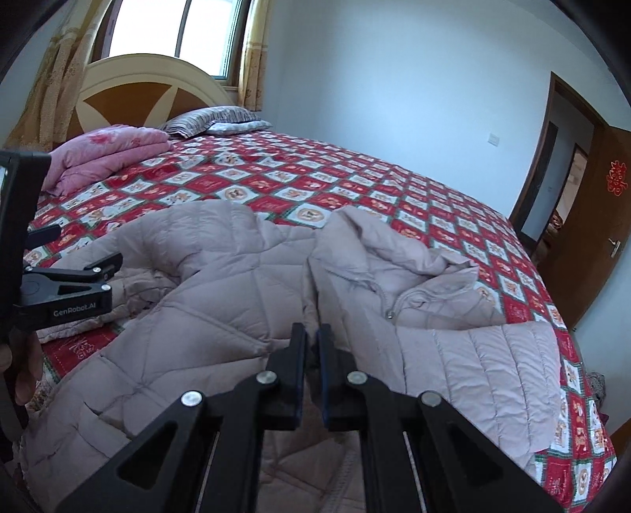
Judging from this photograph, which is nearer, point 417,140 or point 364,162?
point 364,162

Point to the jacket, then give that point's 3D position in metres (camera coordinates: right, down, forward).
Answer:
[221,284], at (-0.084, 0.015, 0.223)

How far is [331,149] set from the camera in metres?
1.16

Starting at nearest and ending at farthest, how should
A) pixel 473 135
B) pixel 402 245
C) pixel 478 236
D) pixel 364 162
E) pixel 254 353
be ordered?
pixel 254 353, pixel 402 245, pixel 478 236, pixel 364 162, pixel 473 135

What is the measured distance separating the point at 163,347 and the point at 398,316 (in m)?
0.26

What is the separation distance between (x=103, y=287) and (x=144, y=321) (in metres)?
0.06

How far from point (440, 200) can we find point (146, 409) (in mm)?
999

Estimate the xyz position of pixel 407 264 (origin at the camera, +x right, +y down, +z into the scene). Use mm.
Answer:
(151, -7, 346)

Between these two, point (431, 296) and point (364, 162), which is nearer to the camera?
point (431, 296)

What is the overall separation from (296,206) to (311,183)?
19.6 cm

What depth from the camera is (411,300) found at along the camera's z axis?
0.30m

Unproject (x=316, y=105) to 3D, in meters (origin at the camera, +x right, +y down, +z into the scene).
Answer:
(0.076, -1.537, 1.896)

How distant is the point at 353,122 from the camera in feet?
6.12

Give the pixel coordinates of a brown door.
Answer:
(592,237)

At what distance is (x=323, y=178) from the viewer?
0.70m

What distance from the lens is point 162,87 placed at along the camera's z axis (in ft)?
2.99

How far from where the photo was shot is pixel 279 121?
2.11 metres

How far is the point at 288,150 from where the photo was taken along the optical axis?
957 mm

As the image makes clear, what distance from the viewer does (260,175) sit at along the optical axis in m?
0.64
